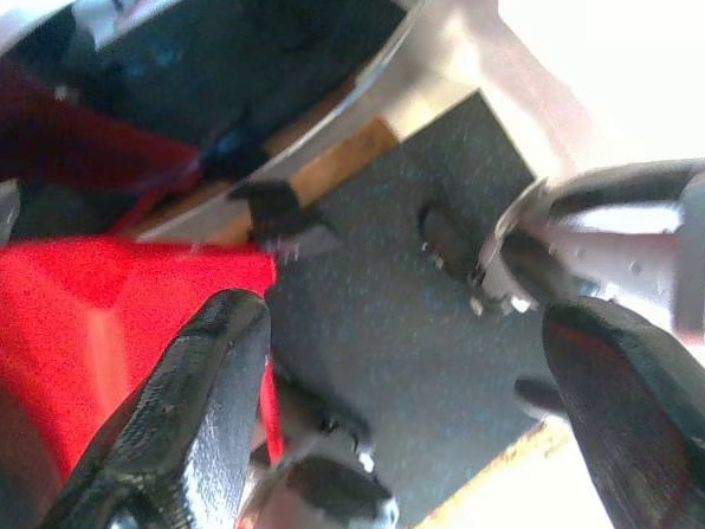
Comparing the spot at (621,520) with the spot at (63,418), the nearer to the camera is the spot at (621,520).
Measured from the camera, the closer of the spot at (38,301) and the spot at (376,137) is the spot at (38,301).
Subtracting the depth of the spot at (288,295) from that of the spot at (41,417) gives -45.5 cm.
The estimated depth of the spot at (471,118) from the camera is 73.4 cm.
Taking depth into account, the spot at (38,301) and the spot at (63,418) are 6.2 cm apart.
